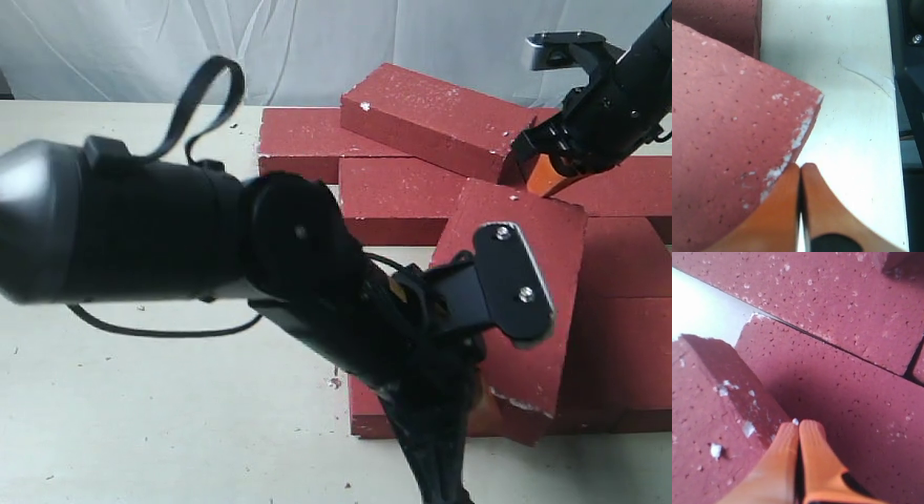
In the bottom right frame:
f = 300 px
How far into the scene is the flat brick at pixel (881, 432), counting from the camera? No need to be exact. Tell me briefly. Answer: 20 cm or so.
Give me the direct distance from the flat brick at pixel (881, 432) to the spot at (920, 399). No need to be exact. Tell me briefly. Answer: About 3 cm.
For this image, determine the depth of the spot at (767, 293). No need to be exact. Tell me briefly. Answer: Estimated at 20 cm.
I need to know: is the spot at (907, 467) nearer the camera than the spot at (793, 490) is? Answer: no
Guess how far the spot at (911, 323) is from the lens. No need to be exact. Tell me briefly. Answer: About 19 cm.
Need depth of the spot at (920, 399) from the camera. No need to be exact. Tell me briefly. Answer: The depth is 19 cm.
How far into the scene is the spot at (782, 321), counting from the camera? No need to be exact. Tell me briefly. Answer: 21 cm.
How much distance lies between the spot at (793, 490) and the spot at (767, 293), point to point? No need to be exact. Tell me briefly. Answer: Straight line: 16 cm.
